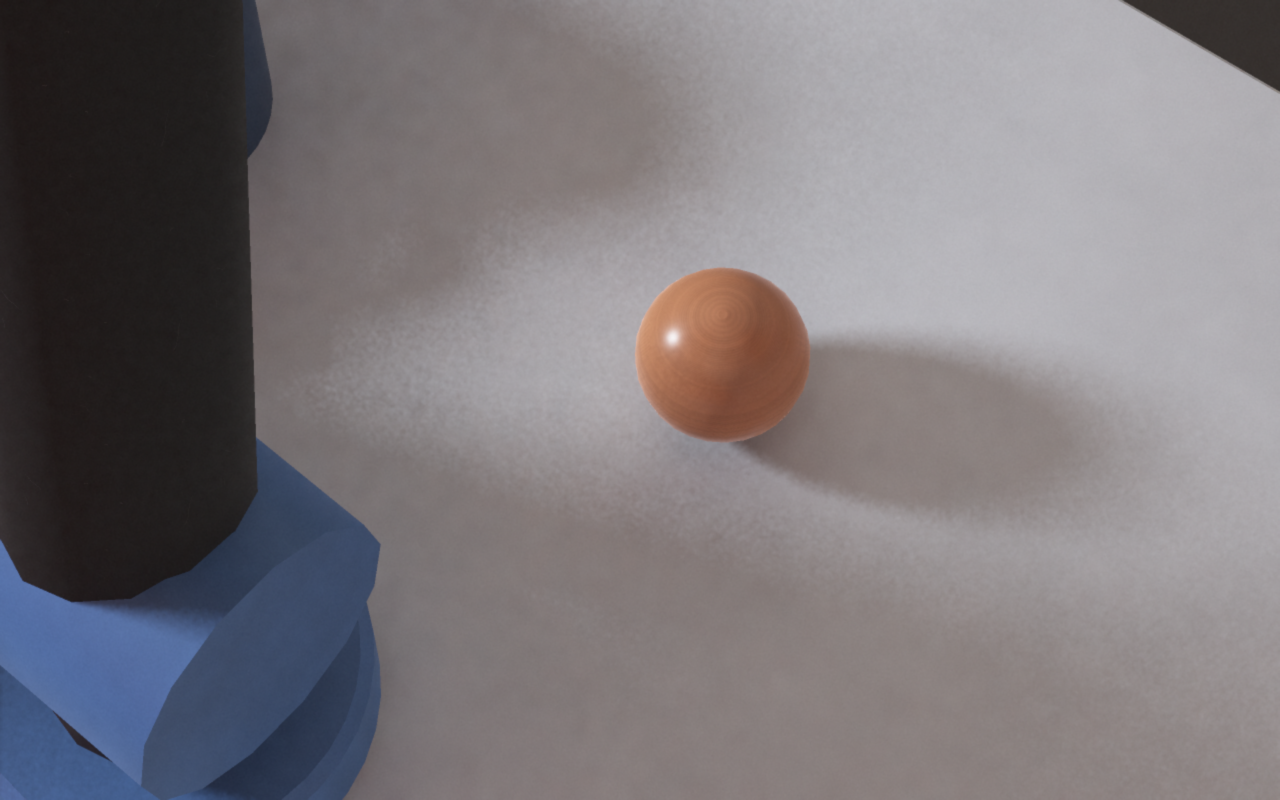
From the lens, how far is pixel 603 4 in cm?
136.2

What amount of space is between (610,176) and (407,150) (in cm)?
7.0

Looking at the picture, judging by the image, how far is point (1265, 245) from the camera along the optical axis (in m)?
1.316

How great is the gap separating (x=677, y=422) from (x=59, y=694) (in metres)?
0.241

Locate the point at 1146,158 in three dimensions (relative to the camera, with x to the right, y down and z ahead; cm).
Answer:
(17.2, -8.2, 133.2)

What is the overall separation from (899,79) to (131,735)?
39.6cm

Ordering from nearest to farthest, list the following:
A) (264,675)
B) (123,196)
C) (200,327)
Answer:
(123,196), (200,327), (264,675)

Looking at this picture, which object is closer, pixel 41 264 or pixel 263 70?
pixel 41 264

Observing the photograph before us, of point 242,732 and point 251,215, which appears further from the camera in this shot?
point 251,215

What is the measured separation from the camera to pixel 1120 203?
132.4 cm

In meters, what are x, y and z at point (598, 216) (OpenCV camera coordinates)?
(-0.014, -0.062, 1.325)

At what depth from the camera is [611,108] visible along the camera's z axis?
134.4 cm

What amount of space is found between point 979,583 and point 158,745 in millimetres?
294

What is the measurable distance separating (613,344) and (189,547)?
0.258m

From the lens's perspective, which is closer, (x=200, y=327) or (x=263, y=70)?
(x=200, y=327)

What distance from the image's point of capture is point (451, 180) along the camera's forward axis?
133.2cm

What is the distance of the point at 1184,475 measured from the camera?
1.279 meters

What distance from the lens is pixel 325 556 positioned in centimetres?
111.8

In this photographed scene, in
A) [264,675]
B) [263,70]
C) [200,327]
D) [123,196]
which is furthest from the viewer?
[263,70]

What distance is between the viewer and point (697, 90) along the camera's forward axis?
1.346m

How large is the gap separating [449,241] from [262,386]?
0.267 feet

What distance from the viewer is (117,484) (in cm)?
103.9

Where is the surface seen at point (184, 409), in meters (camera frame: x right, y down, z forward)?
(-0.118, 0.002, 1.020)
